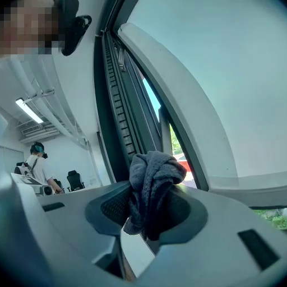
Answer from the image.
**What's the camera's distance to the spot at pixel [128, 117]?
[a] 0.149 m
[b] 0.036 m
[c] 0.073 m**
a

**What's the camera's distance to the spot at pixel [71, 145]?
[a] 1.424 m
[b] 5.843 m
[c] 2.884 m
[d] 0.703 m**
c

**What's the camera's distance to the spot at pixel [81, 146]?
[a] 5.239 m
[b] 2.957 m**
b

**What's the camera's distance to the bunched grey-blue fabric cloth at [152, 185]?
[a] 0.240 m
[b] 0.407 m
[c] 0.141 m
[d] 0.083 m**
d

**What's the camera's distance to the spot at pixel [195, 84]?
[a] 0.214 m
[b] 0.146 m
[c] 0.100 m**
b

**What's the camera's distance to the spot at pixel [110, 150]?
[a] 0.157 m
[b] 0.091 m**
a

